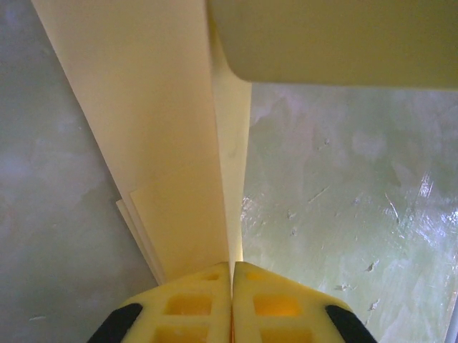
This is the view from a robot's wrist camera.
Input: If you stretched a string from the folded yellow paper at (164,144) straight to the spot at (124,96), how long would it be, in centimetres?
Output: The distance is about 1.8 centimetres.
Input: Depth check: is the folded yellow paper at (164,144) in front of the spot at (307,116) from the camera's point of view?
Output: yes
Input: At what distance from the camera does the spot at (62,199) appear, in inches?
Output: It's about 3.0 inches away.
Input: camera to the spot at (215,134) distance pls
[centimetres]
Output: The spot at (215,134) sits about 9.6 centimetres away.
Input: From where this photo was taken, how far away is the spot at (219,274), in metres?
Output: Close to 0.080 metres.
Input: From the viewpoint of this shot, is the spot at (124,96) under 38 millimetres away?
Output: no
